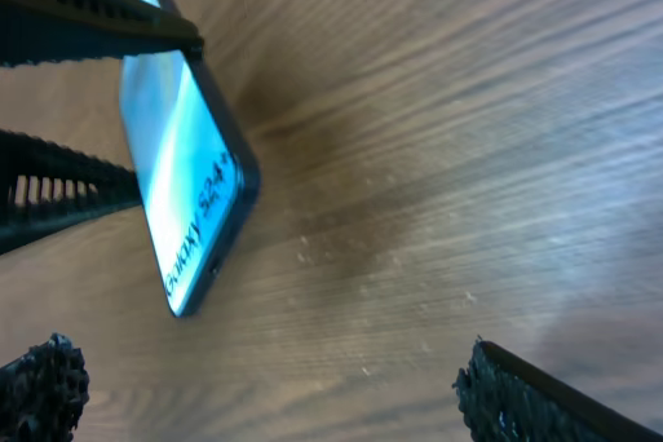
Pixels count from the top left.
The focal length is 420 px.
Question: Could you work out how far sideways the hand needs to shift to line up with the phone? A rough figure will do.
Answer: Left: 3 cm

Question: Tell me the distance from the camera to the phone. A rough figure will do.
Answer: 14 cm

